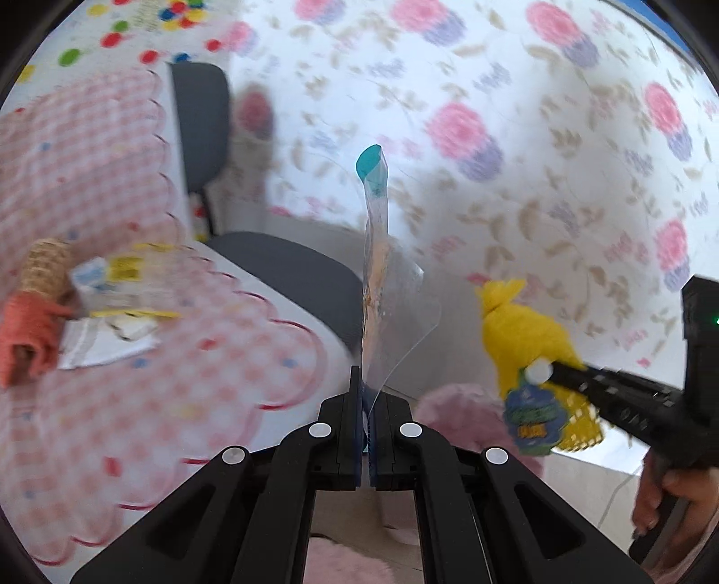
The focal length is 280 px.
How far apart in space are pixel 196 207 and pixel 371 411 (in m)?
0.489

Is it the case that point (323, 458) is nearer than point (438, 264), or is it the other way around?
point (323, 458)

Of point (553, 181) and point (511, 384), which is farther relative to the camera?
point (553, 181)

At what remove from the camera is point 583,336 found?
0.451m

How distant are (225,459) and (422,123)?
0.532 metres

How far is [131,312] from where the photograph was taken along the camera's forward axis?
21.9cm

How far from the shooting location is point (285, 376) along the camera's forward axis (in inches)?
8.75

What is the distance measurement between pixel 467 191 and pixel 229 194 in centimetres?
64.1

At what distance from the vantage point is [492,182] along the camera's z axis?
0.413 m

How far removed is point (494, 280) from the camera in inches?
19.66

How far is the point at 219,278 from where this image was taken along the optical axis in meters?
0.317

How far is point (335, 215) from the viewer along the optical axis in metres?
0.589

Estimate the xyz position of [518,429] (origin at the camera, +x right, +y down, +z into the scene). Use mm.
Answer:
(130, 102, 188)

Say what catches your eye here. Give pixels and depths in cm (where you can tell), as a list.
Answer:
- woven cone [45, 265]
- floral cloth [517, 157]: 36.9 cm
- clear plastic wrapper [382, 288]
- pink checked cover [172, 397]: 17.6 cm
- grey chair [288, 270]: 34.2 cm

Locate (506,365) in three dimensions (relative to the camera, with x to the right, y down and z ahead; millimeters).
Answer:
(117, 48, 201)

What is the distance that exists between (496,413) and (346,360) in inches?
14.81

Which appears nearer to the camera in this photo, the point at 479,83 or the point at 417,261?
the point at 479,83

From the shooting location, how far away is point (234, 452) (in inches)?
2.53
